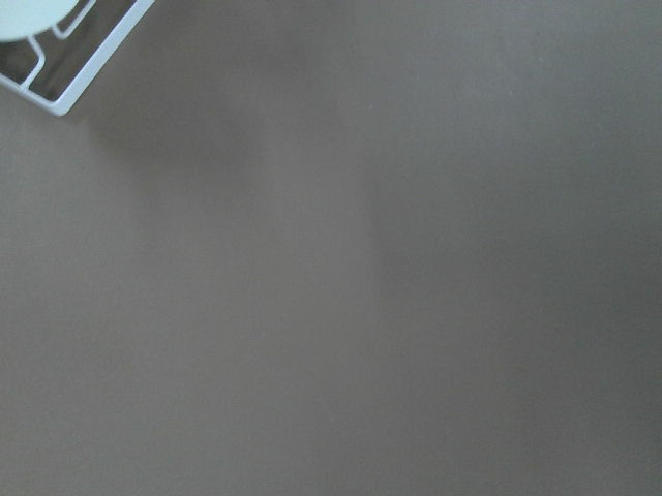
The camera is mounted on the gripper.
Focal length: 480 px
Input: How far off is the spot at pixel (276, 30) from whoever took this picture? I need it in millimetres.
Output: I'd say 360 millimetres.
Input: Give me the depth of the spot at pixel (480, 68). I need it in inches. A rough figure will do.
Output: About 15 inches from the camera.
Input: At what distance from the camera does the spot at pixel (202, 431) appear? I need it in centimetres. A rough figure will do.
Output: 29 centimetres.
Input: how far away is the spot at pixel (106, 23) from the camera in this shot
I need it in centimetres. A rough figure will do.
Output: 34 centimetres or so.
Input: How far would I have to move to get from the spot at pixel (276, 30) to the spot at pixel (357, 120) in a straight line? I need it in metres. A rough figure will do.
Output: That's roughly 0.09 metres.
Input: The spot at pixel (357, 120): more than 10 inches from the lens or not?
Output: Yes
